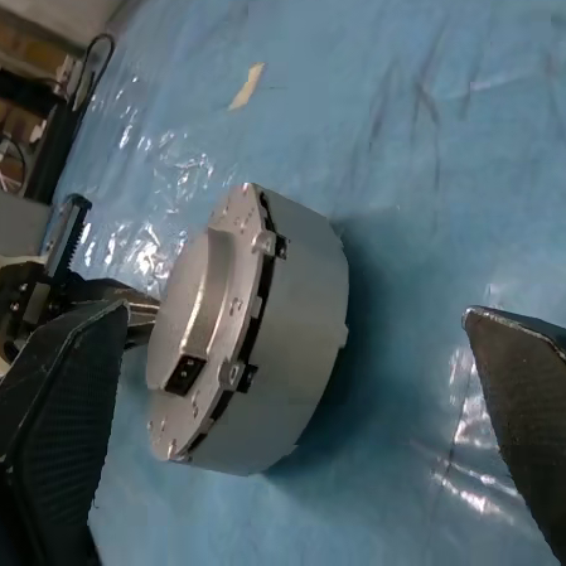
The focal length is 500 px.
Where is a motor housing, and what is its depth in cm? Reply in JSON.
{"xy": [280, 333], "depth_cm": 12.7}
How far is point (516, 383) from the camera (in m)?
0.083
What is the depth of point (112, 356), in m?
0.092
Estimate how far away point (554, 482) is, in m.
0.073
